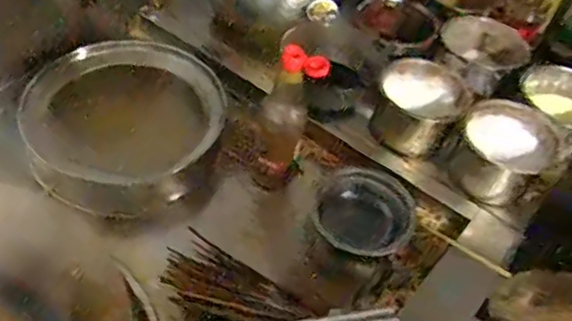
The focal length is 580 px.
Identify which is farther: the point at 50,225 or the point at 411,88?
the point at 411,88

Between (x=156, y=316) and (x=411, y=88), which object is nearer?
(x=156, y=316)

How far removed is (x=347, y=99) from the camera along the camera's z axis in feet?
2.953

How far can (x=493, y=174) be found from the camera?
2.687ft

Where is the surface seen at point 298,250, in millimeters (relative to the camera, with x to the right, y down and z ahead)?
(16, 133, 856)

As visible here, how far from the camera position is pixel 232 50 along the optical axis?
111.7 cm

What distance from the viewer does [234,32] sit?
108.4 cm

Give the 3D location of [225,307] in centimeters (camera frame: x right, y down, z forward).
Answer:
(-7.2, 17.7, 68.8)

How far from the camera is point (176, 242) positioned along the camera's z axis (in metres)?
0.754

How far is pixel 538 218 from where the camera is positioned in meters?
0.833

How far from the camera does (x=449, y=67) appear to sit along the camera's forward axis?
0.925m

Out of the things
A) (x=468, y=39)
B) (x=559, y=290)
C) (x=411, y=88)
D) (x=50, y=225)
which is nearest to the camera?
(x=50, y=225)

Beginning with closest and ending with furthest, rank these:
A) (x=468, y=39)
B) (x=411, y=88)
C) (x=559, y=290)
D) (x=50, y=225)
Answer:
(x=50, y=225) < (x=559, y=290) < (x=411, y=88) < (x=468, y=39)

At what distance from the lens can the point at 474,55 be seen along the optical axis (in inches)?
40.20

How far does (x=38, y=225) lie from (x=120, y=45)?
1.194 feet

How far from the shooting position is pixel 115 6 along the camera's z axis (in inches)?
39.24

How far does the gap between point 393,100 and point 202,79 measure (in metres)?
0.301

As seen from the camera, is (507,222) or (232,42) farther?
(232,42)

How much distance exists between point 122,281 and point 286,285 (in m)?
0.259

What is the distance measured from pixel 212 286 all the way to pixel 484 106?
0.456 m

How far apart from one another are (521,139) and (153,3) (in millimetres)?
659

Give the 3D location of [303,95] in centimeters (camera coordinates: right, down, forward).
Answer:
(2.5, -10.0, 92.2)

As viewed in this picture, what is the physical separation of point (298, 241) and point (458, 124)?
0.273m
